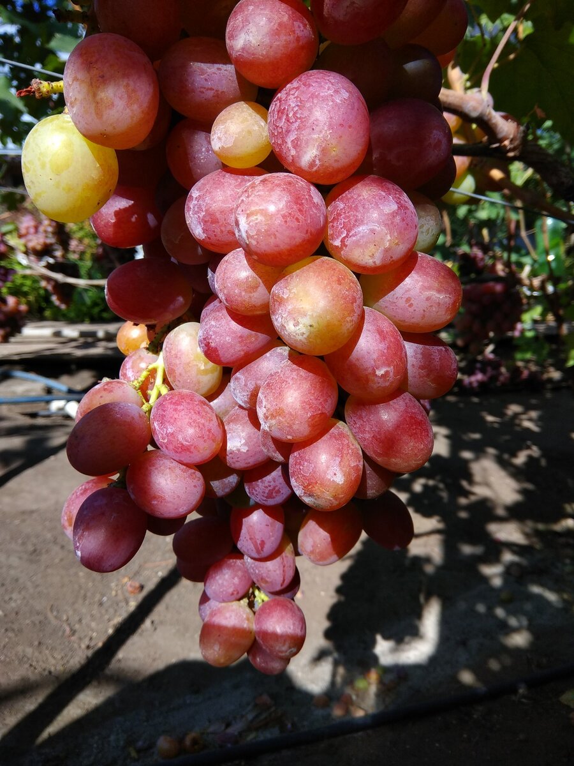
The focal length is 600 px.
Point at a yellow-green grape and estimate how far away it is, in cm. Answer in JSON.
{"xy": [66, 170], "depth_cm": 14.7}
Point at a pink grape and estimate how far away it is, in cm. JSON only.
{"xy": [112, 92], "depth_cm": 13.6}
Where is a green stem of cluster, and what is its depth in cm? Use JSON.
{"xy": [157, 384], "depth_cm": 18.8}
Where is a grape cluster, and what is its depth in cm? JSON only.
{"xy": [486, 300], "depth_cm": 93.1}
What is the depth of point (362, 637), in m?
0.52
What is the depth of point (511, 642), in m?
0.50
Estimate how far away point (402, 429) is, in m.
0.16
